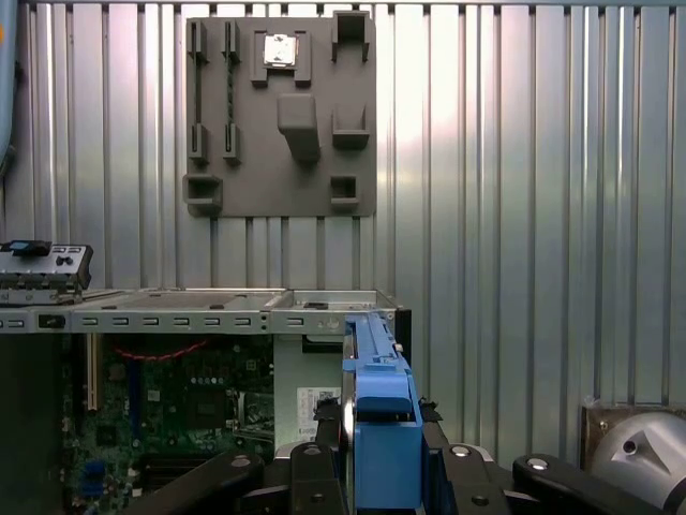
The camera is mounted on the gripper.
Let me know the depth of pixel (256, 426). Around 0.459 metres.
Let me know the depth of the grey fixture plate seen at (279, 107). Around 0.328 metres.
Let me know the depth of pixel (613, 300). Around 0.480 metres.
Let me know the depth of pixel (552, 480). Around 0.099 metres.
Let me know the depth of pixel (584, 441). Around 0.477 metres.
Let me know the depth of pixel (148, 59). Around 0.467 metres.
